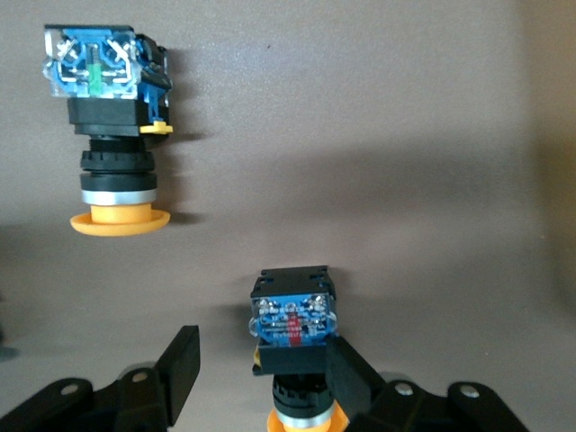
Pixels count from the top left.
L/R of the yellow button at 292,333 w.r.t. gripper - right
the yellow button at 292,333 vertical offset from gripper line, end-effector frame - 1.5 centimeters up
